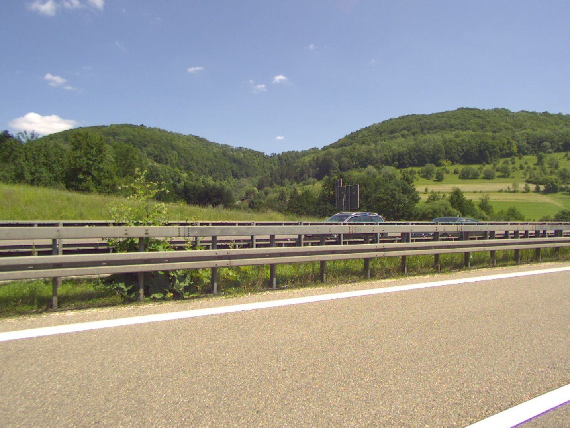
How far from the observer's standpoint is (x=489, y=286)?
8.13 m

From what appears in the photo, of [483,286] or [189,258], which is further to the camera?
[483,286]

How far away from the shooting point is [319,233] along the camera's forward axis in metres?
8.82

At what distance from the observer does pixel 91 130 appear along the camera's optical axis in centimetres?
5647

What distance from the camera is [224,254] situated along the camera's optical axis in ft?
23.4

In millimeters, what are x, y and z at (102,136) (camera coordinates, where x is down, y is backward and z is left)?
(-11115, -56932, 27461)

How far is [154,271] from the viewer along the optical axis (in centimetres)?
703

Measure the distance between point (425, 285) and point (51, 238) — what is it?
6.75m

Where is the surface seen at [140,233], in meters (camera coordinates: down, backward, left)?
(0.31, -6.40, 2.43)

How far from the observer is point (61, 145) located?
174ft

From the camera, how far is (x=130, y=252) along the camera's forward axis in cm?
612

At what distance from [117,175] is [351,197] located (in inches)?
1640

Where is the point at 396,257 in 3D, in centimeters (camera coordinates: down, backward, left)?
(107, -1040, -286)

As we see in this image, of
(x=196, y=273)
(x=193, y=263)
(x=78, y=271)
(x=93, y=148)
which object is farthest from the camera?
(x=93, y=148)

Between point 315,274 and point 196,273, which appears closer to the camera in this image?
point 196,273

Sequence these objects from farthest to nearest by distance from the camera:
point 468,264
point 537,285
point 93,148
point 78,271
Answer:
point 93,148, point 468,264, point 537,285, point 78,271

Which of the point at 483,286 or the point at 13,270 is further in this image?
the point at 483,286

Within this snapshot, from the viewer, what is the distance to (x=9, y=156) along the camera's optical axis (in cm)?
4540

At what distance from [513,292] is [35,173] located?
55029 millimetres

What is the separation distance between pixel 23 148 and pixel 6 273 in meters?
53.5

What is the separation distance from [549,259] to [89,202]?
26341mm

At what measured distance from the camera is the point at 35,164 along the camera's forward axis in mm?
48573

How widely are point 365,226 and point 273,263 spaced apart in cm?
234
